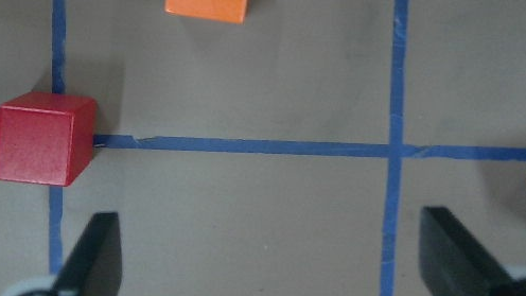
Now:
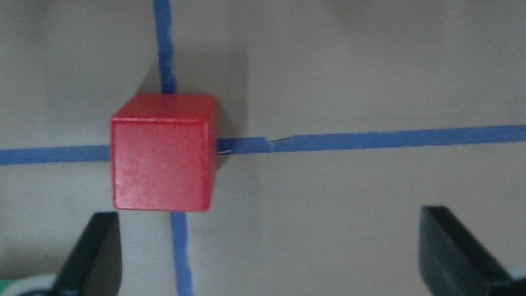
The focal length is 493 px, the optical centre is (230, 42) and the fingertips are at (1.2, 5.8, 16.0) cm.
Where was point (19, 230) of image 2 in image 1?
out of view
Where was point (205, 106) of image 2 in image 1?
[80, 104]
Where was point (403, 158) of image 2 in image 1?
[241, 161]
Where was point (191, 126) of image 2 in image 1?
[61, 117]
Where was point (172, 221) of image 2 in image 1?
[50, 200]
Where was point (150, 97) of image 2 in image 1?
[40, 94]
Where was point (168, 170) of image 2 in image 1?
[40, 151]
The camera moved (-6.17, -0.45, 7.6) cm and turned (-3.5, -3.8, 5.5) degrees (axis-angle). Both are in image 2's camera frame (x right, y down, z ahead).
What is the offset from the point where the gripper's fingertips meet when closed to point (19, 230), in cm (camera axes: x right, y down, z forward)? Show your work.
In image 1: out of view, so can't triangulate
Depth by eye ≈ 30.8 cm
Right of the camera = (x - centre x) · depth / focal length = (19 - 230) · 30.8 / 493 = -13.2 cm
Down from the camera = (y - centre y) · depth / focal length = (230 - 42) · 30.8 / 493 = 11.7 cm
Offset = (right, down, depth) - fingertips = (-13.2, 11.7, 30.8) - (1.2, 5.8, 16.0) = (-14.4, 5.9, 14.8) cm
Between the fingers? no
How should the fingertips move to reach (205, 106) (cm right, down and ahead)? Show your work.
In image 1: (80, 104)
Lens distortion: small
Corrected for the turn = (80, 104) rotated by (3.5, 3.8, -5.5) degrees = (121, 85)
Shift in x = 121 - 205 = -84 px
Pixels from centre = 121 - 230 = -109 px
Depth = (focal length · move right - pixels from centre · move ahead) / shift = (493 · (-6.17) - (-109) · 7.6) / (-84) = (-3041.81 - (-828.4)) / (-84) = -2213.41 / (-84) = 26.4 cm
Right of the camera = (x - centre x) · depth / focal length = (205 - 230) · 26.4 / 493 = -1.3 cm
Down from the camera = (y - centre y) · depth / focal length = (106 - 42) · 26.4 / 493 = 3.4 cm
Offset = (right, down, depth) - fingertips = (-1.3, 3.4, 26.4) - (1.2, 5.8, 16.0) = (-2.5, -2.4, 10.4) cm
Between the fingers? no
